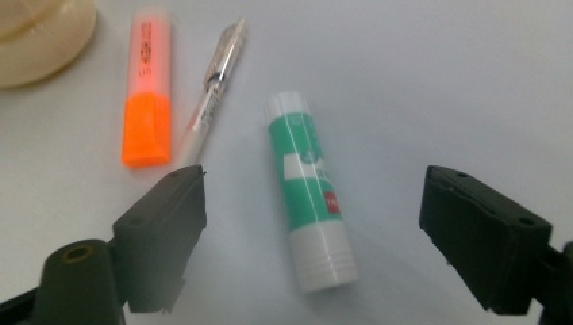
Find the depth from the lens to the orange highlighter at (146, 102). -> 6.4 in, roughly.
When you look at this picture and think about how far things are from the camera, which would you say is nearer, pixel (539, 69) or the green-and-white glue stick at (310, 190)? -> Closer: the green-and-white glue stick at (310, 190)
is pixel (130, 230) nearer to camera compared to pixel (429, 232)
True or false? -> True.
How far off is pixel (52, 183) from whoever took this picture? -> It's 6.2 in away.
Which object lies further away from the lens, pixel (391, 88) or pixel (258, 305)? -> That would be pixel (391, 88).
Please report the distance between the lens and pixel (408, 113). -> It's about 6.9 in away.
